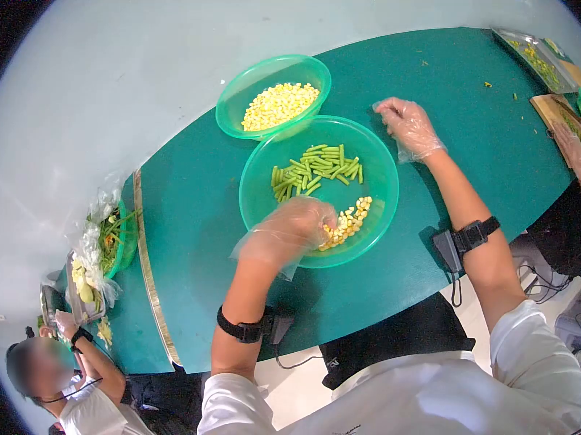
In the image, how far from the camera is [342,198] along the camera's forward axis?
37.0 cm

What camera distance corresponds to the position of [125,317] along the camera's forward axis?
0.475 meters

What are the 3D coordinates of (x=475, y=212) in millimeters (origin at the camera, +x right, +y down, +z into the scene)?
(271, -12, 246)

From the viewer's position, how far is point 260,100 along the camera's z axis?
46.6cm

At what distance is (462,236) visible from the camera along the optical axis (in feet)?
0.852

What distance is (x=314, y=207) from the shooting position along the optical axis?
290 millimetres

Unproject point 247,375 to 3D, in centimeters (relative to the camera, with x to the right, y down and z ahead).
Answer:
(-7.3, 24.7, 28.4)

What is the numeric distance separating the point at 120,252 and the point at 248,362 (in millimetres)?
406

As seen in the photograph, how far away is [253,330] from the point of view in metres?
0.275

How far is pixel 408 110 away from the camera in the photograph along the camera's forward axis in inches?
11.78

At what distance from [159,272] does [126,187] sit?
330mm

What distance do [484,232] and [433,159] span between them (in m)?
0.141

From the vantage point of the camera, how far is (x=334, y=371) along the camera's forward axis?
38.8 cm

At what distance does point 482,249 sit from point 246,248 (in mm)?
333

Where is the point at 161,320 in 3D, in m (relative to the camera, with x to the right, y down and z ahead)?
(-0.326, 0.246, 0.441)

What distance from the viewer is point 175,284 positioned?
1.459ft

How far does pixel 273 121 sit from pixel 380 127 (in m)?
0.217

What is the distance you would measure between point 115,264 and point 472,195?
748mm
